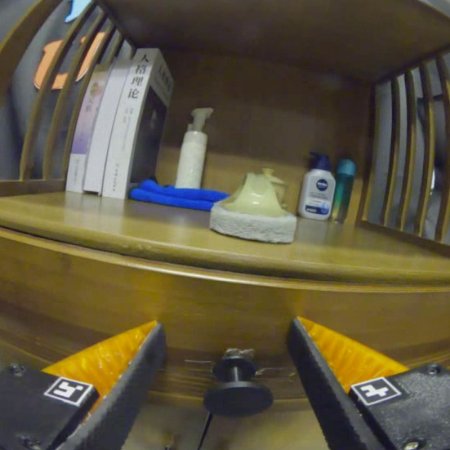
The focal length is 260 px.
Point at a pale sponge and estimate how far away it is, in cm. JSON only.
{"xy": [272, 229], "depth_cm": 19.3}
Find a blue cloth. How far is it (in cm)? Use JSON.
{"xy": [192, 198], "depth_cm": 34.8}
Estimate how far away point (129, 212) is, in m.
0.236
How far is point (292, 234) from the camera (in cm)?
20.2
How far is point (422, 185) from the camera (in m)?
0.305
